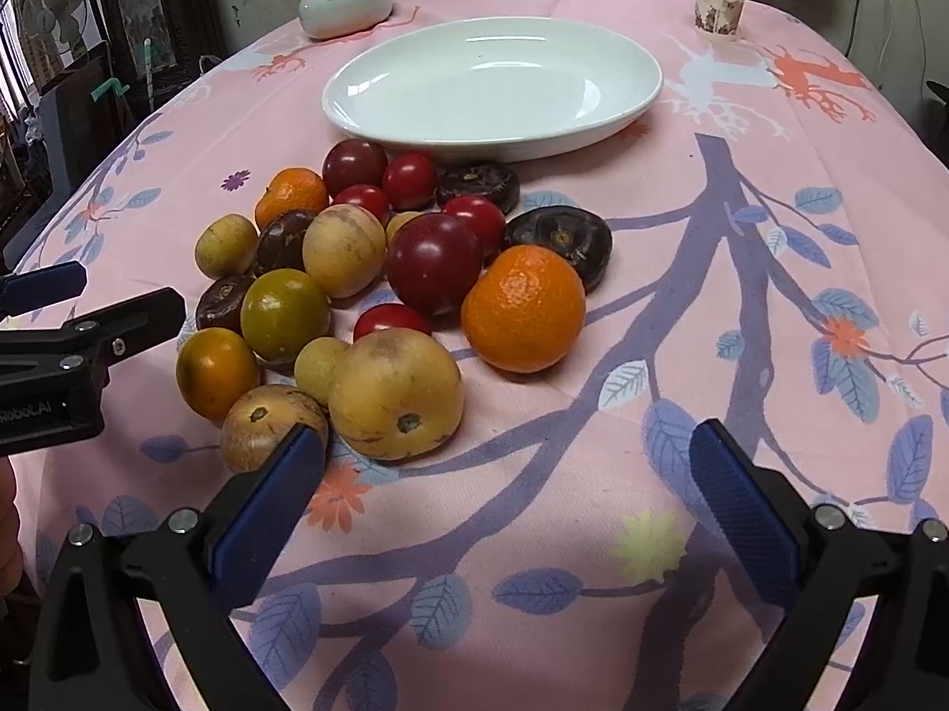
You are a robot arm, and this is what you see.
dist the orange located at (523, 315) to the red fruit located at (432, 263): 4 centimeters
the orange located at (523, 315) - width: 4 centimeters
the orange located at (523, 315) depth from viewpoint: 14 centimeters
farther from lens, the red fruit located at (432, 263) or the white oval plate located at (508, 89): The white oval plate
